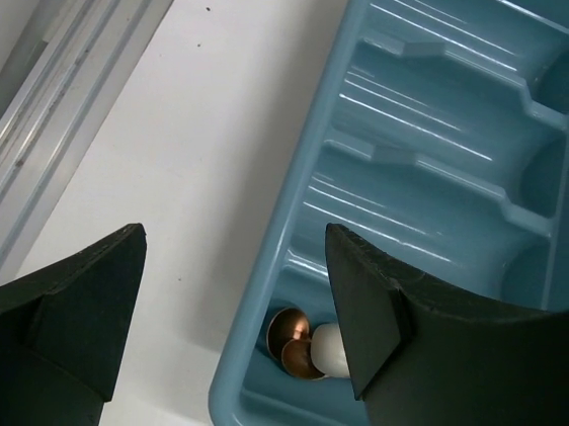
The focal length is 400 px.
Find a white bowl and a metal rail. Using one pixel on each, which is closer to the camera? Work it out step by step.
White bowl: pixel (327, 347), depth ≈ 34.5 cm
Metal rail: pixel (43, 122), depth ≈ 40.4 cm
Comparison: 34.5 < 40.4
Answer: white bowl
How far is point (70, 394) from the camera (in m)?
0.088
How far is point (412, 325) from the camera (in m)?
0.071
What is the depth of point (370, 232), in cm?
39.6
